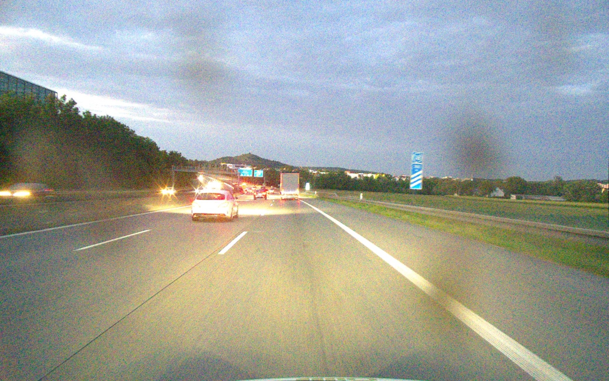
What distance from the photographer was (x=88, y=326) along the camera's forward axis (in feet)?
18.6

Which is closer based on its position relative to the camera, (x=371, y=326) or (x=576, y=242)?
(x=371, y=326)

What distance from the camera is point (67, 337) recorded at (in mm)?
5273

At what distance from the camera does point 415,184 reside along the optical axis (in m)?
31.6

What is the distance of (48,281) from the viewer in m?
8.32

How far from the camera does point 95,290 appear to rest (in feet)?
25.2

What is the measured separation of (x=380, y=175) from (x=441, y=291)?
24154 mm

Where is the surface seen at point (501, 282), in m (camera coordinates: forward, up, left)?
(8.72, -1.54, -3.27)

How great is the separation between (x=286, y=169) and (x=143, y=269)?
208ft

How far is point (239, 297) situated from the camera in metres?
7.30

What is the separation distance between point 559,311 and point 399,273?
325cm

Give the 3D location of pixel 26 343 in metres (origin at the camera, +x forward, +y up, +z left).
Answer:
(5.10, -1.48, 2.81)

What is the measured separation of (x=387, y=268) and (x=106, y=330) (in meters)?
5.94

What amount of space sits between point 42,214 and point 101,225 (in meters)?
2.31

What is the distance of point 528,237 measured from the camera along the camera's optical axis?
15606mm

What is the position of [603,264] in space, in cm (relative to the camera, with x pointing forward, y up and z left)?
(992, -142, -569)

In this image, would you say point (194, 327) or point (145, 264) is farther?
point (145, 264)

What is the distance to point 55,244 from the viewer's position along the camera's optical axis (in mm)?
13909

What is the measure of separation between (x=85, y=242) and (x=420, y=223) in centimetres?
1459

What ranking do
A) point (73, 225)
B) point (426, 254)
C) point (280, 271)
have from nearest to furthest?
point (280, 271) → point (426, 254) → point (73, 225)

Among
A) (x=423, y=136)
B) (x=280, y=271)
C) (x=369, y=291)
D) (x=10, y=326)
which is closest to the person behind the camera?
(x=10, y=326)

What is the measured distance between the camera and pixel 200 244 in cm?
1415

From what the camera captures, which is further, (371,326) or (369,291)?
(369,291)
